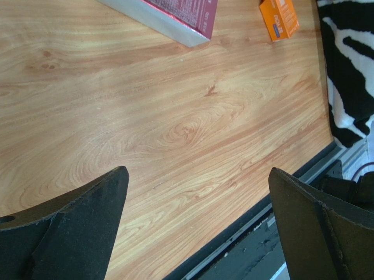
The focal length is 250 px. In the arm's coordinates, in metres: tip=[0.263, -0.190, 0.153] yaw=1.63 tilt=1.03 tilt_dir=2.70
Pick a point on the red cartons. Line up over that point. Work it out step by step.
Red cartons: at (181, 14)
Spot straight below the gripper: (111, 157)
Gap right in the image ≈ 0.055 m
Gap up in the image ≈ 0.146 m
Image right, in the arm's axes = (cos(yaw), sin(yaw)) = (cos(1.63), sin(1.63)) = (-0.059, 0.998)
Image up, in the arm's axes = (-sin(yaw), cos(yaw)) = (-0.998, -0.059)
Move = gap right × image right + gap up × image up = 0.055 × (-0.059, 0.998) + 0.146 × (-0.998, -0.059) = (-0.149, 0.046) m
New position = tip + move = (0.263, -0.190) + (-0.149, 0.046) = (0.114, -0.144) m
Distance to move = √((-0.149)² + 0.046²) = 0.156 m
Lined up already (within 0.02 m)? 0.156 ≥ 0.02, so no
